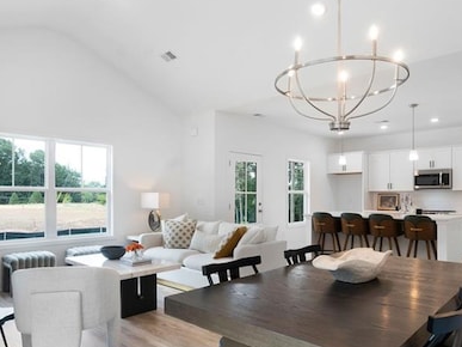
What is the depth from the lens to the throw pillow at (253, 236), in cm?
453.1
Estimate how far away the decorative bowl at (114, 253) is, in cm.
419.7
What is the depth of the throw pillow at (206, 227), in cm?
544.9
